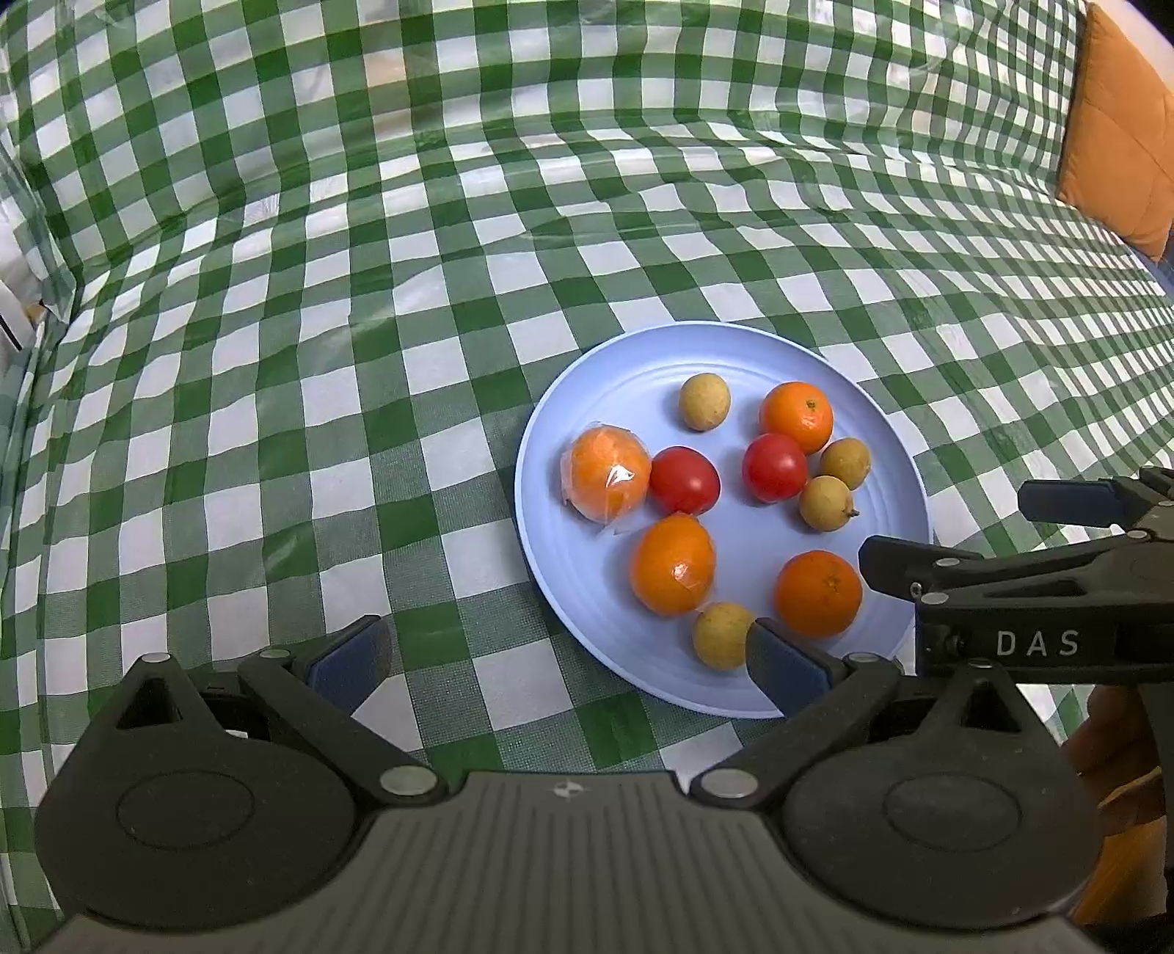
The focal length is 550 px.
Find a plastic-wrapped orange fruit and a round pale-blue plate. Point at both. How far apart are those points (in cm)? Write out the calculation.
Plastic-wrapped orange fruit: at (674, 558), depth ≈ 20.2 cm
Round pale-blue plate: at (625, 382), depth ≈ 26.5 cm
Offset across the image ≈ 8.0 cm
Depth offset = 26.5 − 20.2 = 6.3 cm
Distance = √(offset across the image² + depth offset²) = √(8.0² + 6.3²) = 10.2 cm
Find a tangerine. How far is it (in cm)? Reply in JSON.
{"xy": [817, 591], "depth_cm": 19.8}
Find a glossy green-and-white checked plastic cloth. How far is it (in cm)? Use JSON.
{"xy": [320, 243], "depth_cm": 32.7}
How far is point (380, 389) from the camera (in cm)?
27.2
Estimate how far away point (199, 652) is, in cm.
19.5
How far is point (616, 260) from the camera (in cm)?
32.2
